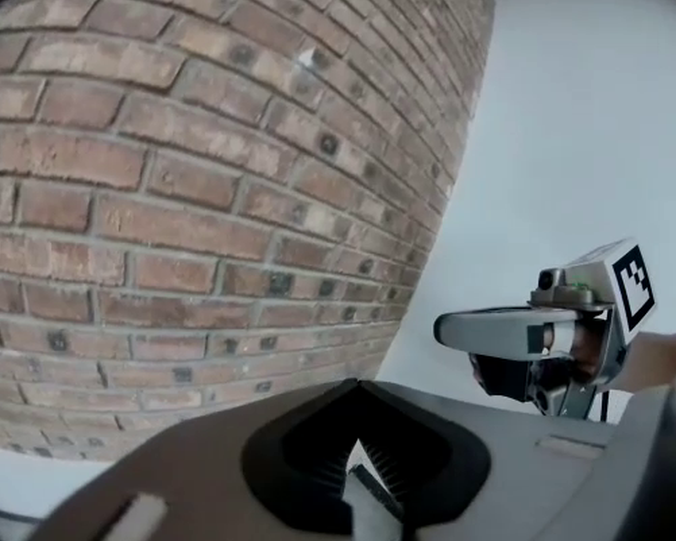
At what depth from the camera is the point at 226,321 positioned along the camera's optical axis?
0.994 feet

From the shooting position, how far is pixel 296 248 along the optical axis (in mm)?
337

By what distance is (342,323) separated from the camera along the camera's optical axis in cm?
46.7

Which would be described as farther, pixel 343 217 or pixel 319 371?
pixel 319 371

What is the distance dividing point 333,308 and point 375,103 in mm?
416

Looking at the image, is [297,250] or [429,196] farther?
[429,196]

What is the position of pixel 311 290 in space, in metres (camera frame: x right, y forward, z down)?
(-0.051, 0.384, 0.038)

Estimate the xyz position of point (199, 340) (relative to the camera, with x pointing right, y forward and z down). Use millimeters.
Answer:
(-223, 283, 108)

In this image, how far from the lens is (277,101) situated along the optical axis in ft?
0.774

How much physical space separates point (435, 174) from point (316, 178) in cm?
35.5

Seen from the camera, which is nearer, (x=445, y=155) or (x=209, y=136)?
(x=209, y=136)

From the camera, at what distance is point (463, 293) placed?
0.516 meters

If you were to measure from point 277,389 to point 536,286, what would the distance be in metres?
0.681

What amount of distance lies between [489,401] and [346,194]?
63.8cm

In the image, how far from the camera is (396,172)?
404 mm

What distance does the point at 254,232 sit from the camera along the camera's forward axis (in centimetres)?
28.8

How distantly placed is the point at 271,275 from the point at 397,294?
37.5 cm

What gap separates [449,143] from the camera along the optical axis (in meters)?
0.479

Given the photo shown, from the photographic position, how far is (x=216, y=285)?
0.914 feet

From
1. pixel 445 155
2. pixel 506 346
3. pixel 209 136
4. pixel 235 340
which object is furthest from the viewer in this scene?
pixel 445 155

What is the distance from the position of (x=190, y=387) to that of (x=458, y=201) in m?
0.801

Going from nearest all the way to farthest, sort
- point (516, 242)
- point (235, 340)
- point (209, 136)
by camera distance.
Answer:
1. point (209, 136)
2. point (235, 340)
3. point (516, 242)

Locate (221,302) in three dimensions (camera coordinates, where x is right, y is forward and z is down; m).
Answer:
(-0.178, 0.291, 0.048)
